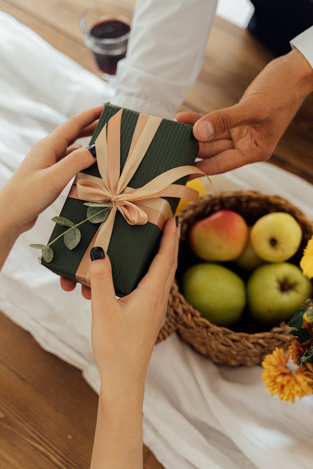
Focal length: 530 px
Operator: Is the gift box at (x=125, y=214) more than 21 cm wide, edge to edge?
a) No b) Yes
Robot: a)
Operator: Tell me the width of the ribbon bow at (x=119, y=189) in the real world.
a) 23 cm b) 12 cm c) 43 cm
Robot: b)
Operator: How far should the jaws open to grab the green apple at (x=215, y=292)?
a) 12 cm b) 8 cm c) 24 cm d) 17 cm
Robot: b)
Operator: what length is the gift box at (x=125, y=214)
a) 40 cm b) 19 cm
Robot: b)
